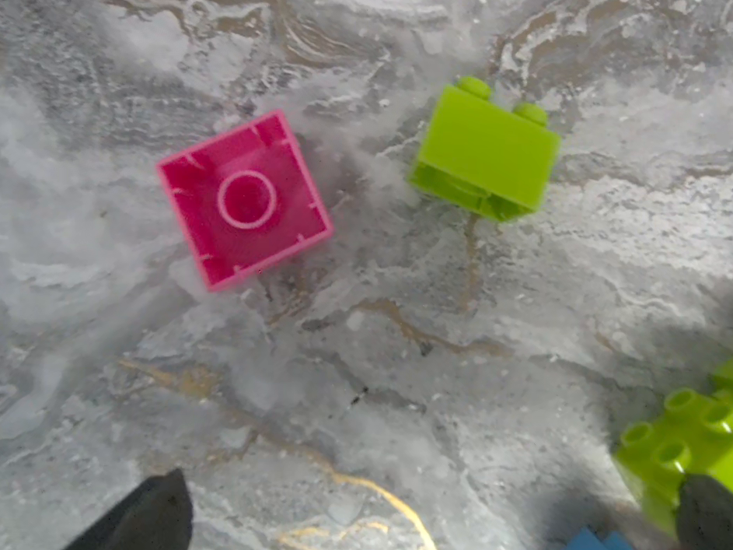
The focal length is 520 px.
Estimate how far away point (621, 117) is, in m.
0.166
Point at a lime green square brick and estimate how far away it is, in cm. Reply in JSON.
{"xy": [486, 155], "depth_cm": 12.5}
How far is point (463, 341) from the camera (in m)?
0.151
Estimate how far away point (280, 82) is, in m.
0.152
